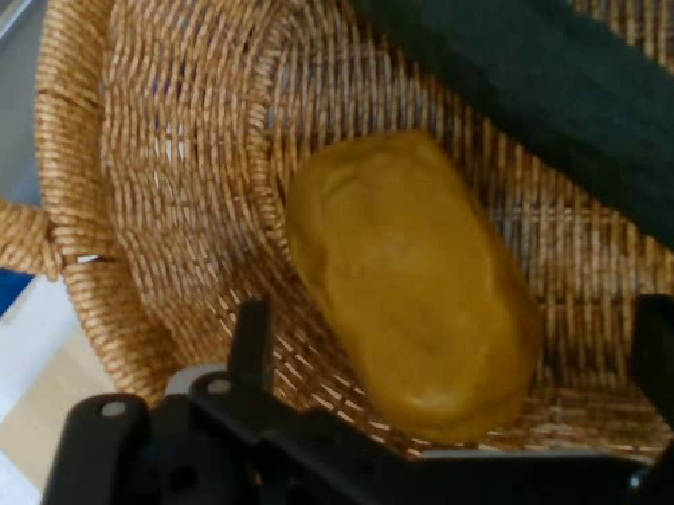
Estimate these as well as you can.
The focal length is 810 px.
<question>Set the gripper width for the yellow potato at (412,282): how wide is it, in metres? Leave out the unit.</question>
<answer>0.052</answer>
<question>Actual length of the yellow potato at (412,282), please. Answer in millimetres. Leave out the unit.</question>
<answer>90</answer>
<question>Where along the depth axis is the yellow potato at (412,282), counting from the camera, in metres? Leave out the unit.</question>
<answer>0.215</answer>
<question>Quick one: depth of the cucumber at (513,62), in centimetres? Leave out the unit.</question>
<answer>22.2</answer>
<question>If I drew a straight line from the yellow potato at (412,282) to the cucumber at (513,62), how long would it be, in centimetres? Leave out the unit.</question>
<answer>6.6</answer>
